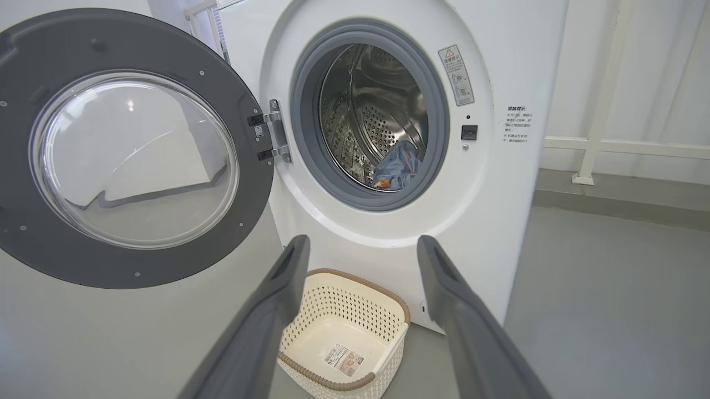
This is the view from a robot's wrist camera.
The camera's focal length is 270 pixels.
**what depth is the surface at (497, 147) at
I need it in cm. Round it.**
36 centimetres

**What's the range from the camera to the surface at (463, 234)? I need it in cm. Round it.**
44 centimetres

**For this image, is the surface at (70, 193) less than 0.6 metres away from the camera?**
Yes

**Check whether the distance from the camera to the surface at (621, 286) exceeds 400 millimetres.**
Yes

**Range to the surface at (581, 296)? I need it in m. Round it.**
0.65 metres

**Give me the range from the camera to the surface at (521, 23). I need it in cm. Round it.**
29 centimetres

